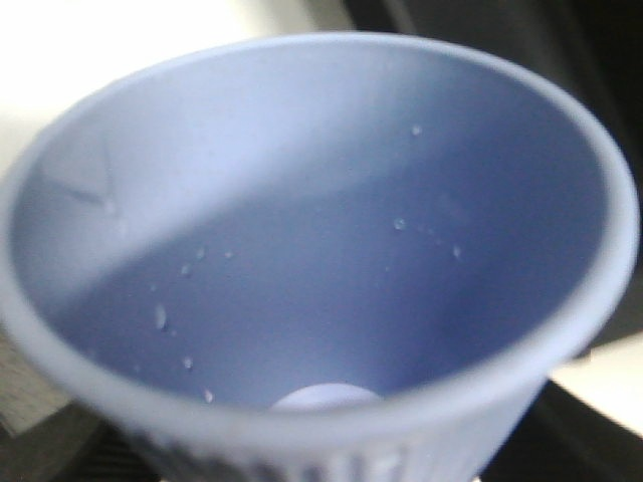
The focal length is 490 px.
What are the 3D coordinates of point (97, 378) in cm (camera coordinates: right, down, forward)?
(-2.5, 1.6, 5.4)

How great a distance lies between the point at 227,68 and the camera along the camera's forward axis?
0.353 feet

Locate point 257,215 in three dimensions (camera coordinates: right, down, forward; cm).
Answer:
(-1.7, -0.4, 12.5)

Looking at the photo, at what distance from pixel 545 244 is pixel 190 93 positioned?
77 millimetres

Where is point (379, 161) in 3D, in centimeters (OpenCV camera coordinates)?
(1.3, -1.7, 12.2)

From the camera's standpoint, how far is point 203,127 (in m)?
0.11

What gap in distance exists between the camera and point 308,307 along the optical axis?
144 millimetres

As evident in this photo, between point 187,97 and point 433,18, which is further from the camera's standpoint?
point 433,18

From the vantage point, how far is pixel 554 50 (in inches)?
11.56

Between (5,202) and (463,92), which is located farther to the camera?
(463,92)

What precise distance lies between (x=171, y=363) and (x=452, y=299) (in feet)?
0.22

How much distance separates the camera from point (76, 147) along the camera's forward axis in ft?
0.29

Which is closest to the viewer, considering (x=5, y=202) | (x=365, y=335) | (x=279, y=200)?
(x=5, y=202)

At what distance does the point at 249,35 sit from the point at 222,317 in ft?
0.87

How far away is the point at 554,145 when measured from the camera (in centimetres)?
8.6

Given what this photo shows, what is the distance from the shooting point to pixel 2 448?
6.7cm

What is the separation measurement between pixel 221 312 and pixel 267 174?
0.04 meters

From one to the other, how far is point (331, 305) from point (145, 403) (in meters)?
0.10

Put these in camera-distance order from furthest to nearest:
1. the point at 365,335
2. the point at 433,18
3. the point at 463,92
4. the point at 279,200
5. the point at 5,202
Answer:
the point at 433,18 > the point at 365,335 > the point at 279,200 > the point at 463,92 > the point at 5,202

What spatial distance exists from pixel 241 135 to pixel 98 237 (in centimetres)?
4.0

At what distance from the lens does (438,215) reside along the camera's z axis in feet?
0.39

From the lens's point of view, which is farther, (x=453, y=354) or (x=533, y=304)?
(x=453, y=354)

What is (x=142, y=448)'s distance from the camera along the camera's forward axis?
0.06m
